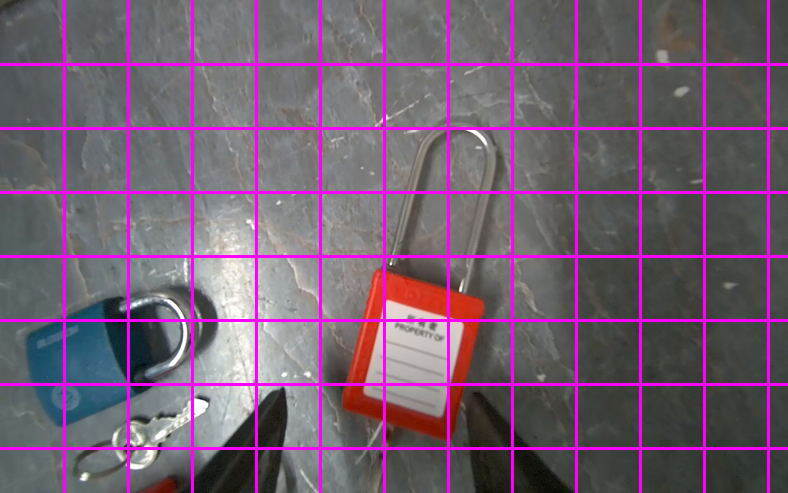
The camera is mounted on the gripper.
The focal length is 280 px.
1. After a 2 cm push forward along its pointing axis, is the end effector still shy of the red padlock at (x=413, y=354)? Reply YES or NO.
NO
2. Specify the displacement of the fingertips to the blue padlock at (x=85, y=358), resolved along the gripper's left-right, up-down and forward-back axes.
Relative to the jaws and in their own frame, the blue padlock at (x=85, y=358) is 11.0 cm to the left, 0.4 cm up and 1.6 cm forward.
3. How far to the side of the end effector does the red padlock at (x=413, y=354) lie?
The left/right gap between the gripper fingers and the red padlock at (x=413, y=354) measures 1.4 cm to the right.
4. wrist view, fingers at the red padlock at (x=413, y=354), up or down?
In this camera frame, the fingers aim at the red padlock at (x=413, y=354) once they move up.
